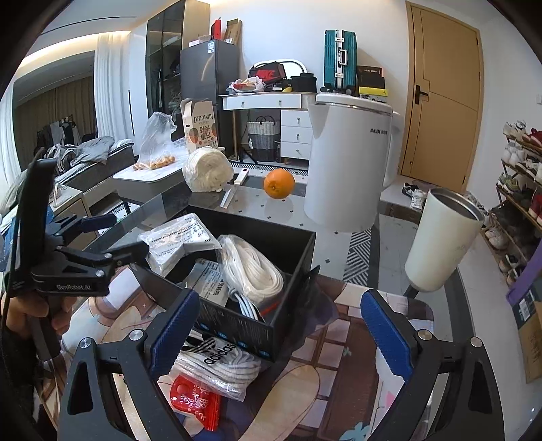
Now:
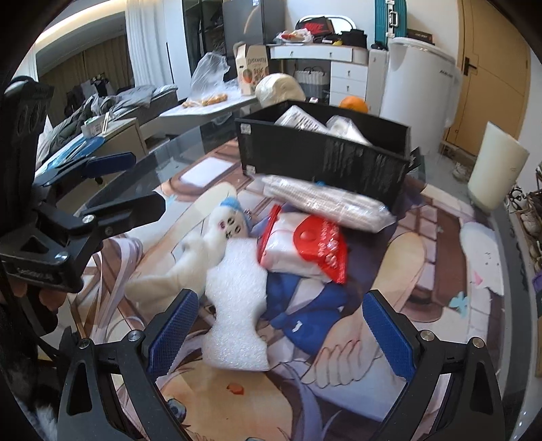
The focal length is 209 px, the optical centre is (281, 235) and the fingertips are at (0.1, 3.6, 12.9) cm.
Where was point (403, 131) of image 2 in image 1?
[305, 240]
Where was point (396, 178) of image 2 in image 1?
[264, 338]
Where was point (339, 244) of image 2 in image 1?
[208, 400]
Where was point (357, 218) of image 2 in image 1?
[219, 389]
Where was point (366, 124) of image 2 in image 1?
[267, 233]
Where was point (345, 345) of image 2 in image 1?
out of view
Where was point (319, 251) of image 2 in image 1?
[188, 408]
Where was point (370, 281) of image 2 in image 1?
[246, 425]
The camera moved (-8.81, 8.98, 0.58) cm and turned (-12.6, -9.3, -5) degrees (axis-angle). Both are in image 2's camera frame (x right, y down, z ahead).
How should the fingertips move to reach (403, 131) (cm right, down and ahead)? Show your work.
Same point in image 1: (305, 240)
Lens distortion: too large to triangulate
Depth by eye ≈ 20.3 cm
Right of the camera ≈ 15.2 cm
Down from the camera ≈ -12.9 cm
Offset = (right, down, depth) − fingertips = (15.2, -12.9, 20.3) − (0.1, 3.6, 12.9) = (15.1, -16.5, 7.4) cm
If I closed now, would that point be between the fingertips? no
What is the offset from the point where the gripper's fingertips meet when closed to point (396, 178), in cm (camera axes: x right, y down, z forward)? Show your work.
Same point in image 1: (264, 338)
Lens distortion: too large to triangulate
Depth by eye ≈ 14.9 cm
Right of the camera ≈ 9.5 cm
Down from the camera ≈ -4.7 cm
Offset = (right, down, depth) − fingertips = (9.5, -4.7, 14.9) − (0.1, 3.6, 12.9) = (9.4, -8.3, 2.0) cm
If I closed now, would that point be between the fingertips? no
